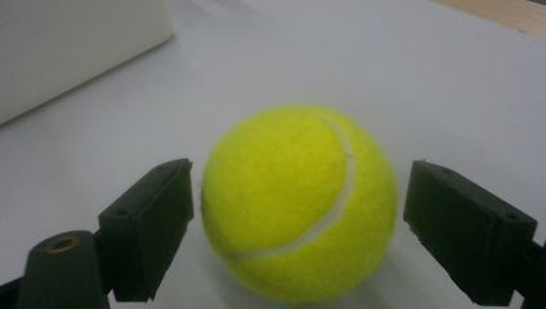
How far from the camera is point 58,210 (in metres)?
0.15

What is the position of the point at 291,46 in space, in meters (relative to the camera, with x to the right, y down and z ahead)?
(0.015, -0.084, 0.220)

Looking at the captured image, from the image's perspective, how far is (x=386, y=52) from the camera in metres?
0.21

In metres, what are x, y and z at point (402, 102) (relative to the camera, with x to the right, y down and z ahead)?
(0.083, -0.033, 0.179)

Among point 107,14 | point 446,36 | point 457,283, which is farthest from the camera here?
point 446,36

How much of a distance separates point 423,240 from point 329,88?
0.13 m

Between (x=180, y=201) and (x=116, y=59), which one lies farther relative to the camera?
(x=116, y=59)

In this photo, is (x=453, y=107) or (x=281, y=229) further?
(x=453, y=107)

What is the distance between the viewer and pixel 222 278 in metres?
0.12

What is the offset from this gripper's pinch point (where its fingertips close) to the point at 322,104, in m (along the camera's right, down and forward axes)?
(0.024, -0.039, 0.069)

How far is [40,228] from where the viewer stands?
141mm

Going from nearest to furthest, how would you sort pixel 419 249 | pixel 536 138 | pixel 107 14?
1. pixel 419 249
2. pixel 536 138
3. pixel 107 14

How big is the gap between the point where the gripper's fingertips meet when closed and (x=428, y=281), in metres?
0.07

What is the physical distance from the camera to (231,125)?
17.5 centimetres

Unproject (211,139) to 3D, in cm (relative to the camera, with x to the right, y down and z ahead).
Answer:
(-3.7, -0.9, 16.9)

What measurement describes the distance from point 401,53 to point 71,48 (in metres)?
0.23

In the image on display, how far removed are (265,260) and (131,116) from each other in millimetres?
146

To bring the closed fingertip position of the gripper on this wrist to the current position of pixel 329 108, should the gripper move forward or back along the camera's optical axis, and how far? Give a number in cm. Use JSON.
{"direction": "forward", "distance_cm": 6.7}

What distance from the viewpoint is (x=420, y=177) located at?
88 millimetres

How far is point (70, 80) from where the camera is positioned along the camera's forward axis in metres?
0.19

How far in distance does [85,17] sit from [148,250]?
0.583 feet

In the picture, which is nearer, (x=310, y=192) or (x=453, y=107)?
(x=310, y=192)

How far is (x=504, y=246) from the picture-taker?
0.207 ft

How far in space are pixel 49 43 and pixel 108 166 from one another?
8.7 centimetres

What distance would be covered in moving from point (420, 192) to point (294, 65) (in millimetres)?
146

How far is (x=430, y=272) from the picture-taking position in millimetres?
119

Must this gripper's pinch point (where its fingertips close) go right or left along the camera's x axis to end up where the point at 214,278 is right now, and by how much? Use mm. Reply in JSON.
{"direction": "left", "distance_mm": 34}
